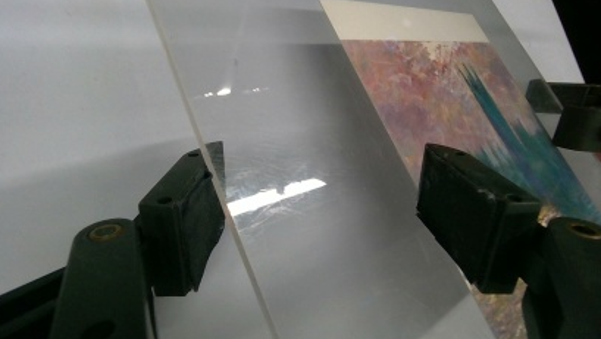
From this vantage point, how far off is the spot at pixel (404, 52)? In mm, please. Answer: 144 millimeters.
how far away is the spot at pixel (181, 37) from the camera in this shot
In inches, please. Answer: 4.8 inches.
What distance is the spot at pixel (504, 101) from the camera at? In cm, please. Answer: 17.4 centimeters.
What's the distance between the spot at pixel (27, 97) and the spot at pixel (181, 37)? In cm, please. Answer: 5.4 centimeters.
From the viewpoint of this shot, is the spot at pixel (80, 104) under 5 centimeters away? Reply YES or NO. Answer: NO.
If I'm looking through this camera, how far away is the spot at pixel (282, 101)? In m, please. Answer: 0.141 meters.
